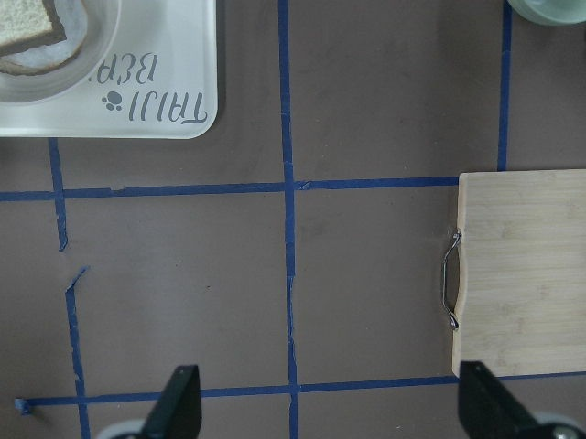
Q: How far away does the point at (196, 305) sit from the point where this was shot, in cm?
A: about 47.6 cm
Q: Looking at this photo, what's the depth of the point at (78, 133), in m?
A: about 0.440 m
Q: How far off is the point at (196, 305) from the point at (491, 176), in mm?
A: about 351 mm
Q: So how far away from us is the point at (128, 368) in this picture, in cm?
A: about 48.3 cm
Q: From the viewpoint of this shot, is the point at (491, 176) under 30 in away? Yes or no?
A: yes
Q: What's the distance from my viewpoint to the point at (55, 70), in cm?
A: about 42.4 cm
